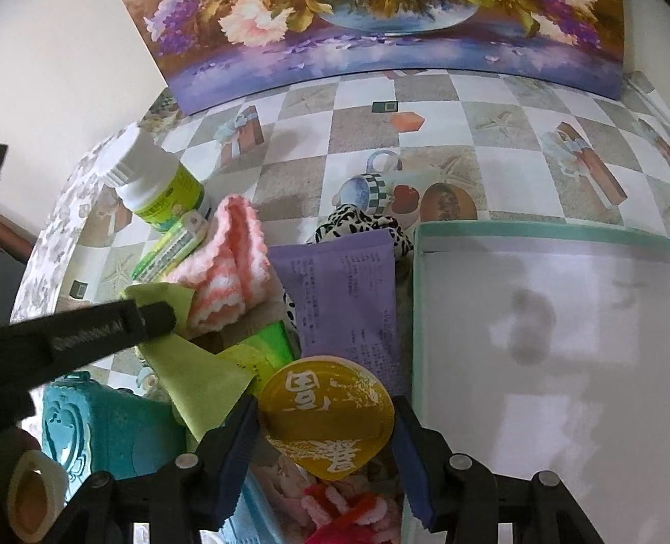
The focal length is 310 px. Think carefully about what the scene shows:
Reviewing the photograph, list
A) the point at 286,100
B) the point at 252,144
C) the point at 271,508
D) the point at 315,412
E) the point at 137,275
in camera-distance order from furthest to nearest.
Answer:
the point at 286,100 > the point at 252,144 > the point at 137,275 > the point at 271,508 > the point at 315,412

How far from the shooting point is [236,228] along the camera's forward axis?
0.704 feet

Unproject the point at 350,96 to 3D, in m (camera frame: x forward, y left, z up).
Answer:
(0.292, -0.018, 0.186)

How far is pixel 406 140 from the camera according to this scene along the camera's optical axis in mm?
244

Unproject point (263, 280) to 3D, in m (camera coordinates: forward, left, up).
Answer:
(0.204, 0.047, -0.005)

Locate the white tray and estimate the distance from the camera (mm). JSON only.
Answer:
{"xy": [568, 368], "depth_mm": 139}

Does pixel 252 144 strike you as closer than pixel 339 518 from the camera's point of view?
No

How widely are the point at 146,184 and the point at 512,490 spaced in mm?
271

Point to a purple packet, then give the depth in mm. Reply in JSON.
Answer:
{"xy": [340, 292], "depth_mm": 144}

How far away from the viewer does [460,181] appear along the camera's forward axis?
213 millimetres

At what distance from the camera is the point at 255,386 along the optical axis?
15.8cm

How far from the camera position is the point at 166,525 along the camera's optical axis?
4.1cm

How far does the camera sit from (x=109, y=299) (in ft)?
0.850

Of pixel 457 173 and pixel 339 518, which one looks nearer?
pixel 339 518

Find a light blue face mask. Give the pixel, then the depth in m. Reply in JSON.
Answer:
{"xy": [258, 525], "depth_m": 0.109}

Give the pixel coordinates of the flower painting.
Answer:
[365,23]

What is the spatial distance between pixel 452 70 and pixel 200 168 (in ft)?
0.990

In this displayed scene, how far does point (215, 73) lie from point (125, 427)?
402 mm

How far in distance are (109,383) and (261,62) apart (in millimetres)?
391

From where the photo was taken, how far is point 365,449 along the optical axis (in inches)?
3.94

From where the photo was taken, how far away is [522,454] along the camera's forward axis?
0.126 m

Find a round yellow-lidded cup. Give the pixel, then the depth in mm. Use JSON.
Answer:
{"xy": [327, 419], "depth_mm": 97}
